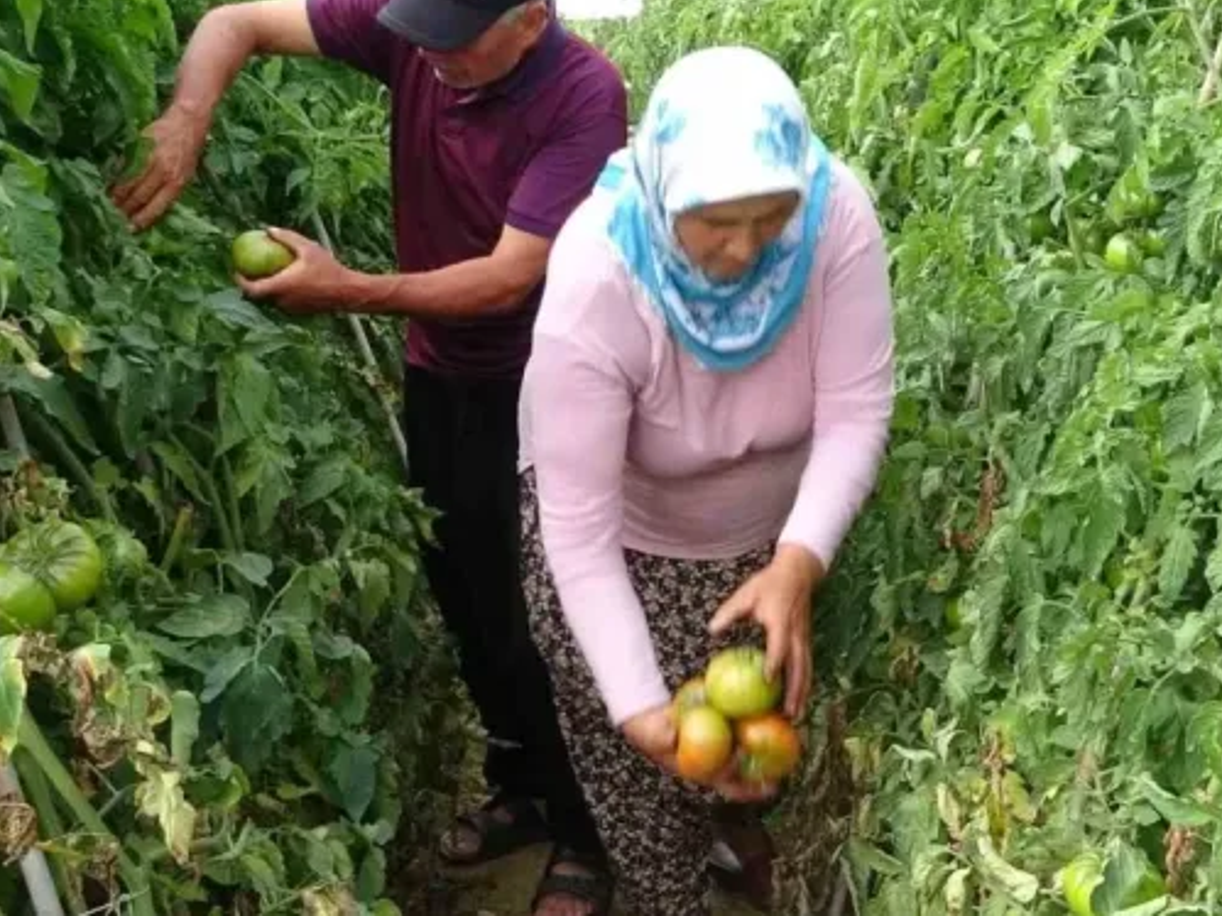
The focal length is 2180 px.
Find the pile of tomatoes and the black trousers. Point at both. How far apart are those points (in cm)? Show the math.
Pile of tomatoes: at (733, 723), depth: about 306.1 cm
Black trousers: at (488, 584), depth: about 400.2 cm
Gap in the image plane: about 44.9 cm
Depth gap = 400.2 - 306.1 = 94.1 cm
Distance = sqrt(gap in the image plane^2 + depth gap^2) = sqrt(44.9^2 + 94.1^2) = 104.3 cm
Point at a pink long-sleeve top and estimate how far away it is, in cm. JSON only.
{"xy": [699, 432], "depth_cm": 310.7}
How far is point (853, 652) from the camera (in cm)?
353.7
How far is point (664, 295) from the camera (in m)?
2.91
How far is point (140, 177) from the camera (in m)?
3.28
